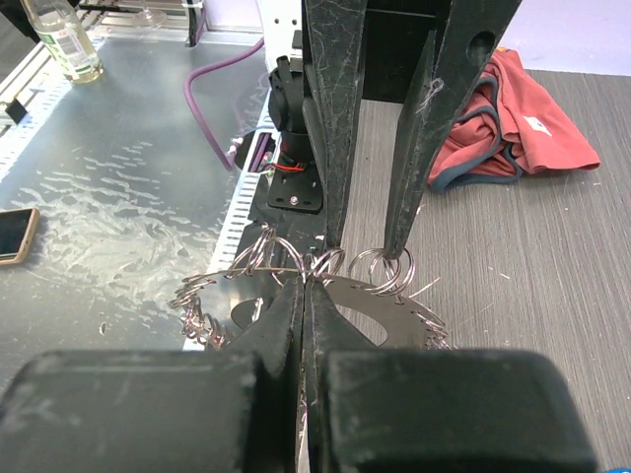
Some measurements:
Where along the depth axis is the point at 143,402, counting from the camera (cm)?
I'd say 3.2 centimeters.
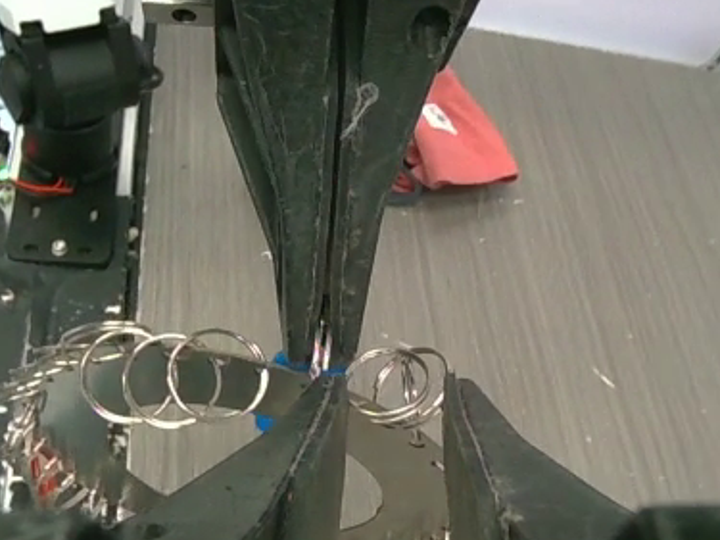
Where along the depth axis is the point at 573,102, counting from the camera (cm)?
I'd say 80.8 centimeters.
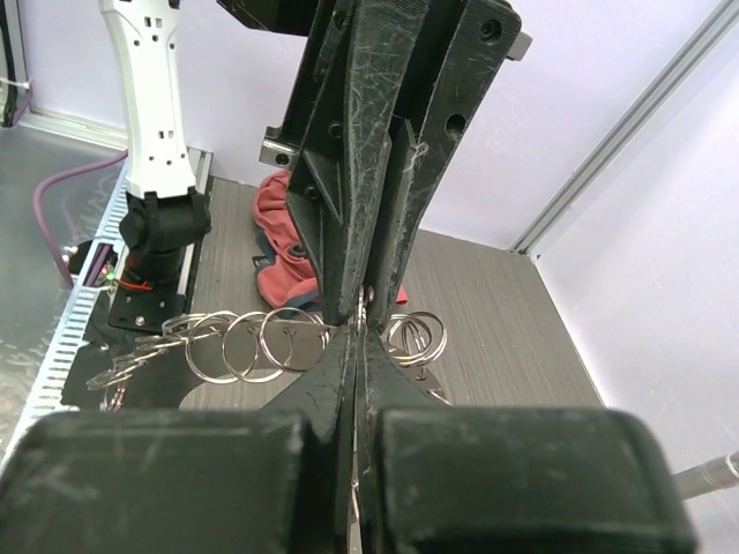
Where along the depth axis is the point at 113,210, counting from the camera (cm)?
I'd say 65.0 centimeters.
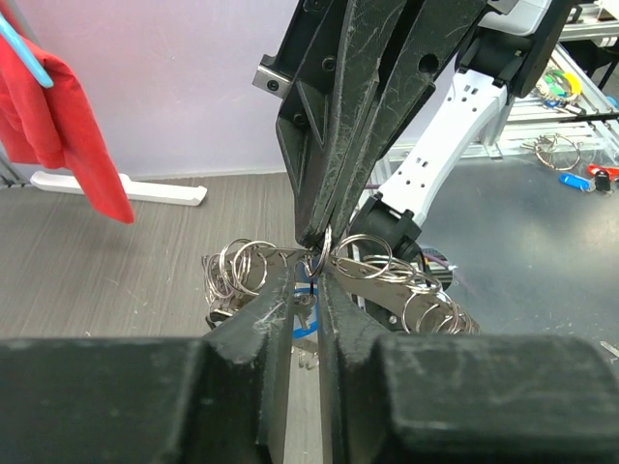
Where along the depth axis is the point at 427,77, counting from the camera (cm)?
I'd say 14.2 centimeters.
